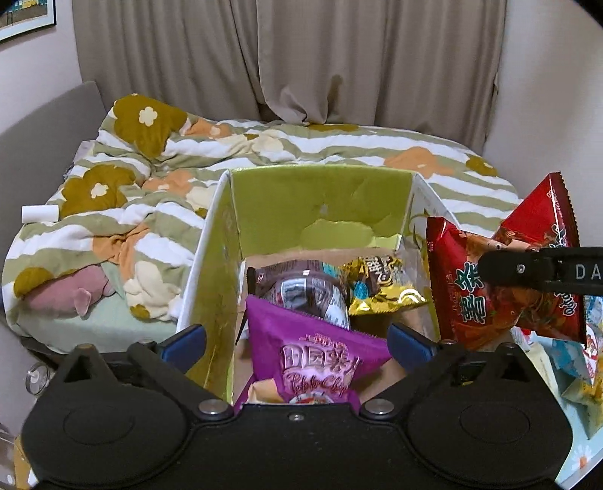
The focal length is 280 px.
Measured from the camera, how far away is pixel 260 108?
1.25 m

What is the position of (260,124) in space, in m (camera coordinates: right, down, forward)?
(-0.167, -0.634, 1.179)

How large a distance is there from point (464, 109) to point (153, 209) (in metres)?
1.52

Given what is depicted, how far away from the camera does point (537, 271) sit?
88 mm

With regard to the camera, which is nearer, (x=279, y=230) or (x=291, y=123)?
(x=279, y=230)

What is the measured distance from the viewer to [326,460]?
0.145 ft

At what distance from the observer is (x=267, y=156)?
36.90 inches

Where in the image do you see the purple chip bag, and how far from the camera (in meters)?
[317,362], 0.192 meters

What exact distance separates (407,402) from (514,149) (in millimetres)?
1515

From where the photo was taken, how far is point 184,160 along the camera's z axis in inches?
35.87

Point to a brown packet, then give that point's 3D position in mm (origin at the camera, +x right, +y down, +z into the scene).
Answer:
(302,294), at (5, 29, 253)

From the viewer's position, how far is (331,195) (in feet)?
1.15

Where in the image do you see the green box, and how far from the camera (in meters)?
(320,204), 0.357 meters

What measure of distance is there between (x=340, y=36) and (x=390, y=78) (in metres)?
0.36

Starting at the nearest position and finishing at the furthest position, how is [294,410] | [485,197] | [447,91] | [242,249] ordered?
1. [294,410]
2. [242,249]
3. [485,197]
4. [447,91]

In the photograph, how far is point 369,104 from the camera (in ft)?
3.92

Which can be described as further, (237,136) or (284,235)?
(237,136)

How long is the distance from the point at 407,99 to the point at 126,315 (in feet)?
4.84

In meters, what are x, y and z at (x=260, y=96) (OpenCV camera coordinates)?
(-0.172, -0.779, 1.157)

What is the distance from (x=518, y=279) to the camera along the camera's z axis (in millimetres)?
101
